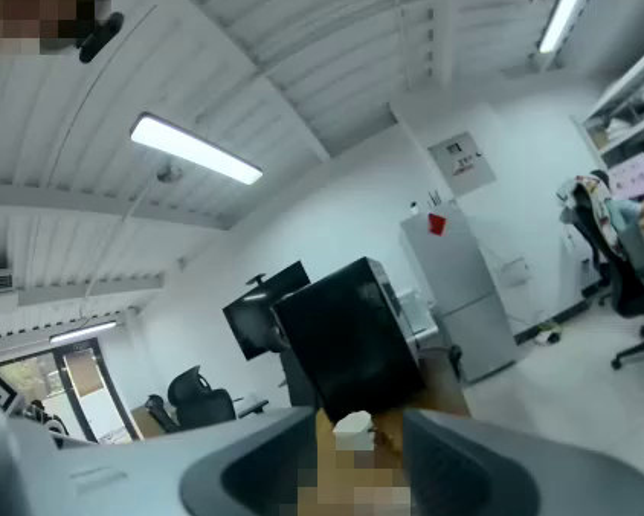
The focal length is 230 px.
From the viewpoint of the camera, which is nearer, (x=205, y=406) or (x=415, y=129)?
(x=205, y=406)

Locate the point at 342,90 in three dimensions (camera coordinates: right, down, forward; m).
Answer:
(0.150, -1.597, 2.010)

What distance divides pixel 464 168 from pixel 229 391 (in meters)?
4.213

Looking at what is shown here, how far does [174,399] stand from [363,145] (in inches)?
112.19

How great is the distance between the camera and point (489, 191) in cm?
186.0

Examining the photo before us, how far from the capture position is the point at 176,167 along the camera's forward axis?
1.725 metres

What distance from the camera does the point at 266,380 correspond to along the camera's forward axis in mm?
2834

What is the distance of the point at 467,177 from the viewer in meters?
1.939

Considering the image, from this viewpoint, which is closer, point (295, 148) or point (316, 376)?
point (316, 376)

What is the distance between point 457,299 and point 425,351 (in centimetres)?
89.0

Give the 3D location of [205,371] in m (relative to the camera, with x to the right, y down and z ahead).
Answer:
(-1.972, 1.773, 3.315)

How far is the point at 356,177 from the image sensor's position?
2.558 m

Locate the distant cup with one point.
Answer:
(351,428)

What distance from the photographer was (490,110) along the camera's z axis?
1.912 m

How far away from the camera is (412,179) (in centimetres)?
229.8

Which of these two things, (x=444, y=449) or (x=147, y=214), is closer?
(x=444, y=449)

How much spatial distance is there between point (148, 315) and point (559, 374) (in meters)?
6.030

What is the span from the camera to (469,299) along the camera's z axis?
5.213 feet
